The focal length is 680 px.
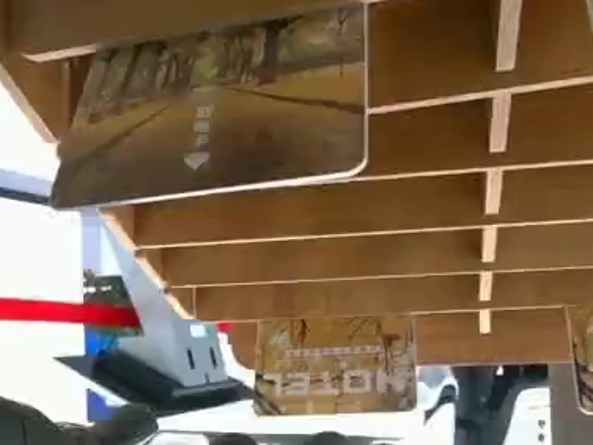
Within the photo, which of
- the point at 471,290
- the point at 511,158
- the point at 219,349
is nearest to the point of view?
the point at 511,158

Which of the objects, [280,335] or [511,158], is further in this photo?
[280,335]

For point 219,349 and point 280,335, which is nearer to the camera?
point 280,335

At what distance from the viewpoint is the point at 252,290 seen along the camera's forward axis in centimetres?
24.0

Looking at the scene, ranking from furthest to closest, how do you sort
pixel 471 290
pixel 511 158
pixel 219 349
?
pixel 219 349, pixel 471 290, pixel 511 158

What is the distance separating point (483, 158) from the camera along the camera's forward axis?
0.525ft

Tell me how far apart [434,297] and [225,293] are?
72 mm

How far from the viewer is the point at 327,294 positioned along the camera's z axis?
237 millimetres

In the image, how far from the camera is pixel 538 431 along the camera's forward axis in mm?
2004

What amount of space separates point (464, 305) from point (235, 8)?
0.455 ft

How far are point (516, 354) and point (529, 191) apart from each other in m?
0.089

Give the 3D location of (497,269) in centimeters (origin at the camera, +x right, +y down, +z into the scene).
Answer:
(5.8, 1.4, 20.3)

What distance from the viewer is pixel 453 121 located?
16.5 cm

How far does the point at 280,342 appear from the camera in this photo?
237 mm

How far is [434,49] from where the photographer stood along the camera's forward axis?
14.3cm

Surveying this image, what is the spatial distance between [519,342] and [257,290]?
3.78 inches

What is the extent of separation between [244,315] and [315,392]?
0.121 feet

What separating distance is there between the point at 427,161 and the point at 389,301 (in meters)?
0.082

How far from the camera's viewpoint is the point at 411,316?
0.235m

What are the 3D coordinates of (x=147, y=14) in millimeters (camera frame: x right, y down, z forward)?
(-28, -39, 128)

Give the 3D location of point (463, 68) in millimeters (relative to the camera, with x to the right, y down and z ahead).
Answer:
(32, -30, 140)

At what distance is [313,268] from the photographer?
21.8cm
